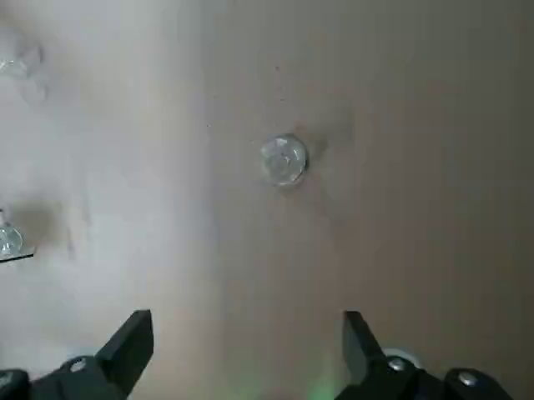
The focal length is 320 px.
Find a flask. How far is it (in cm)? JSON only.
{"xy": [284, 159], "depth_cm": 59.7}
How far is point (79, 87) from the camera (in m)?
0.605
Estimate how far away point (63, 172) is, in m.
0.633
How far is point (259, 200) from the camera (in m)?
0.612
